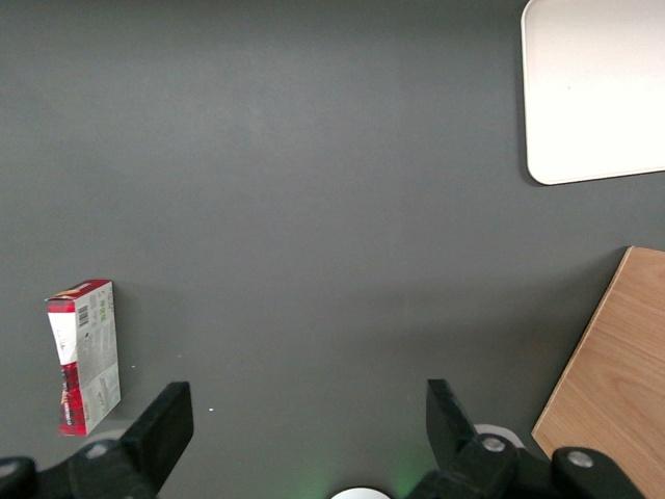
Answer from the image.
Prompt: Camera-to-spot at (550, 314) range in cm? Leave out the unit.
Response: 64.8

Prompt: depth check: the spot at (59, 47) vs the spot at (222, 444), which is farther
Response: spot at (222, 444)

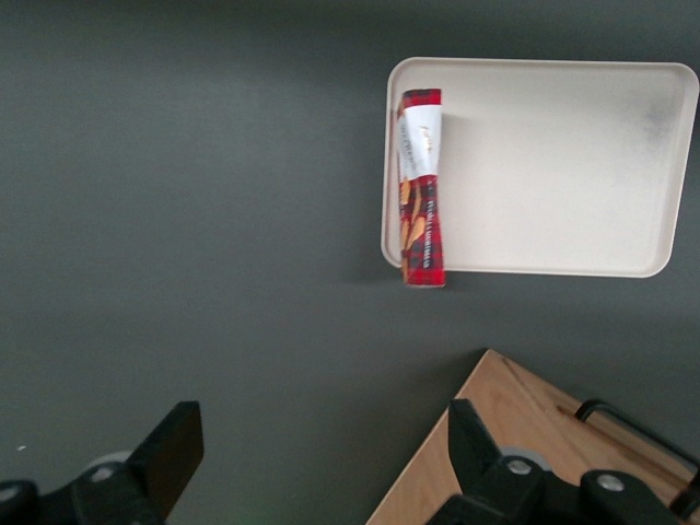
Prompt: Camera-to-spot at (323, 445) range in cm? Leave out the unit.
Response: 63.3

